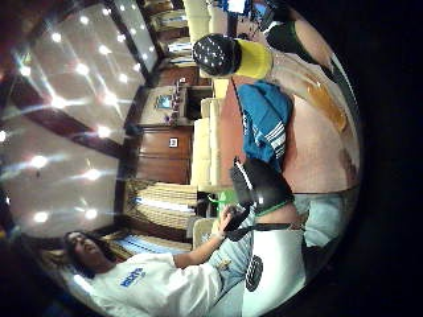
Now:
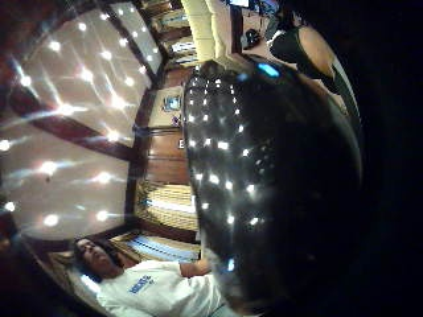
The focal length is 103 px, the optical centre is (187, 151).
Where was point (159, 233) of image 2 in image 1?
[148, 232]
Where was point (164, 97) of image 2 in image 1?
[157, 95]
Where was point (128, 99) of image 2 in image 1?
[122, 96]
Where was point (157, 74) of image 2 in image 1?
[152, 73]
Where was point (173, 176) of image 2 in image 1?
[163, 174]
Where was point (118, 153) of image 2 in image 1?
[108, 151]
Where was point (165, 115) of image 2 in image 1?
[157, 114]
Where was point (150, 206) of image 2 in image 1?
[139, 205]
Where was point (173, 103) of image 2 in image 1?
[166, 102]
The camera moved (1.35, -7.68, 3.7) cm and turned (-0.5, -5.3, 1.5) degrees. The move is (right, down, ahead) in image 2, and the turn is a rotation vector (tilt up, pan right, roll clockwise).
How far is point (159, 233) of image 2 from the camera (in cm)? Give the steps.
In image 1: (148, 232)
Lens distortion: too large to triangulate
Depth: about 330.5 cm
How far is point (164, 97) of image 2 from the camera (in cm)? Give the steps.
In image 1: (157, 95)
Lens distortion: too large to triangulate
Depth: about 456.9 cm
